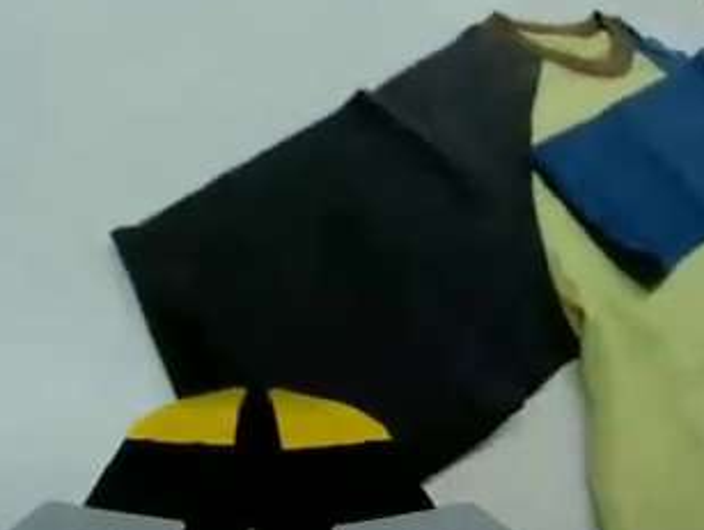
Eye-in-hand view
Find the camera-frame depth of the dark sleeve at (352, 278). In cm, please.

roughly 16.5 cm

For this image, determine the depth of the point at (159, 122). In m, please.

roughly 0.193 m

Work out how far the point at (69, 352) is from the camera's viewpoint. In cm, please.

roughly 13.7 cm

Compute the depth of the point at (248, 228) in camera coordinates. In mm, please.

roughly 168 mm

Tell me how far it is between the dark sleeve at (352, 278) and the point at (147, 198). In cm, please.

roughly 8.2 cm

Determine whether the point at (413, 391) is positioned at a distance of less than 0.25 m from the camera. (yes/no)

yes

